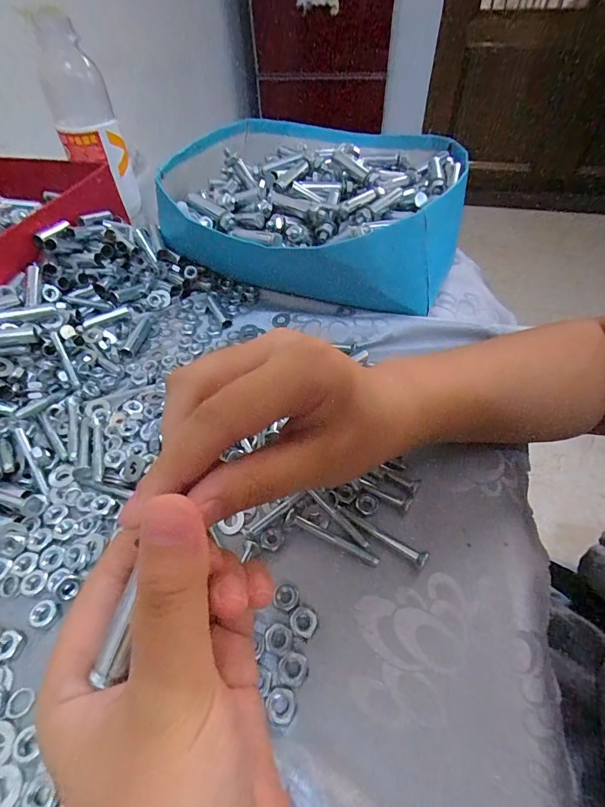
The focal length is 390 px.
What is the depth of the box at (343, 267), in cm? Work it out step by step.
Endpoints: (155, 195), (459, 229)
Real size ~ 31.9 cm
Size in the image = sqrt((459 - 155)**2 + (229 - 195)**2) = 306 px
Distance from the camera = focal length * real size / size in the image = 390 * 31.9 / 306 = 40.7 cm
